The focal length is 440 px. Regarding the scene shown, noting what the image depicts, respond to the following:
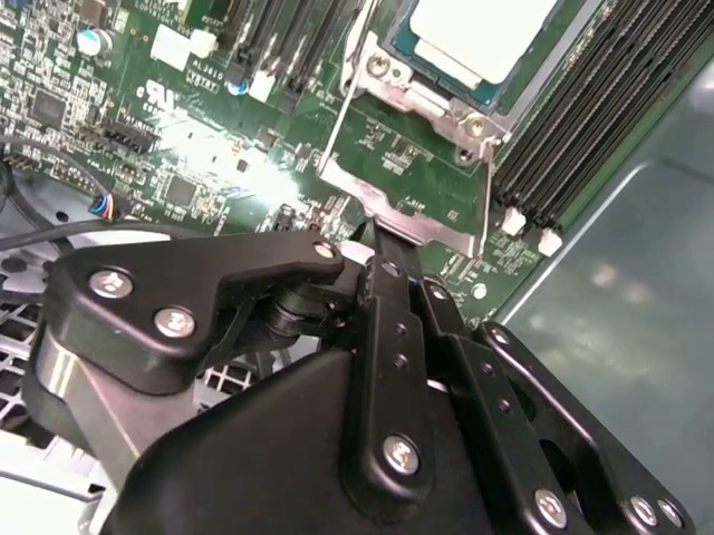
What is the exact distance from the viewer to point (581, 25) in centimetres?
16.6

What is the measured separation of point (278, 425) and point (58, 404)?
0.04 meters

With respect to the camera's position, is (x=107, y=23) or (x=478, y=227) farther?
(x=478, y=227)

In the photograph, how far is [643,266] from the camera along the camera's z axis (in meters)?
0.16

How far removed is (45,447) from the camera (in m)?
0.16

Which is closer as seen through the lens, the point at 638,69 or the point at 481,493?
the point at 481,493

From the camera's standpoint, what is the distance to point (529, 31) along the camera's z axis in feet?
0.53

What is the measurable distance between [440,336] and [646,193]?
0.421 ft

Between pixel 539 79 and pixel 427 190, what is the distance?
0.202 feet

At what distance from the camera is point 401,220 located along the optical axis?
16.1cm

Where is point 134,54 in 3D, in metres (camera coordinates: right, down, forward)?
(-0.084, -0.081, 0.168)

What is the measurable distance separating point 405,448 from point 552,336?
0.484 feet

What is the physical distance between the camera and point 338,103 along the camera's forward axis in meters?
0.18

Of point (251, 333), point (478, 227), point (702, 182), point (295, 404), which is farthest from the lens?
point (478, 227)

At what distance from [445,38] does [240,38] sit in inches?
2.97

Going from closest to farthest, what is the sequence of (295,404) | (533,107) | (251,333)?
(295,404) → (251,333) → (533,107)

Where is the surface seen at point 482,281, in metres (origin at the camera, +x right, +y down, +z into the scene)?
(0.063, 0.008, 0.220)

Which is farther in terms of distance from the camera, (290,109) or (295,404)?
(290,109)

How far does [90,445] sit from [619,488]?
0.302ft

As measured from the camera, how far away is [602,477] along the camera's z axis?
8.6cm

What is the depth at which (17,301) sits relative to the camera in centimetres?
20.5

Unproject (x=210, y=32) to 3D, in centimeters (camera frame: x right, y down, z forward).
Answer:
(-4.9, -8.0, 15.0)

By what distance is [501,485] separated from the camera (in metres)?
0.07
